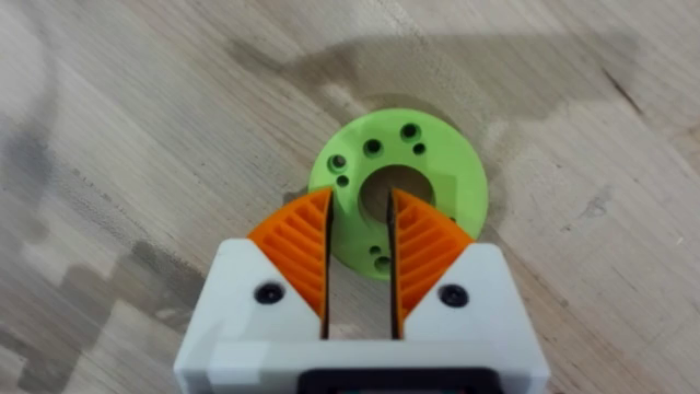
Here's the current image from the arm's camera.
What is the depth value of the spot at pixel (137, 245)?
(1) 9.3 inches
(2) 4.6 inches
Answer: (1)
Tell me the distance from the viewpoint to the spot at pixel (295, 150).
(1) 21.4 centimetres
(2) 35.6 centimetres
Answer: (1)
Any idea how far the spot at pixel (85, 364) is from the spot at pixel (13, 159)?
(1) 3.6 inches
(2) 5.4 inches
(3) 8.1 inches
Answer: (2)
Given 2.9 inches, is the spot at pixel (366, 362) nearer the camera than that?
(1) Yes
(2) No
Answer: (2)
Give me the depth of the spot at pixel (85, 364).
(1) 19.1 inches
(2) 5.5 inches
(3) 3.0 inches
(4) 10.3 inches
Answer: (4)
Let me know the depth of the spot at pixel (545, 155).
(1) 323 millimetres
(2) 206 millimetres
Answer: (2)
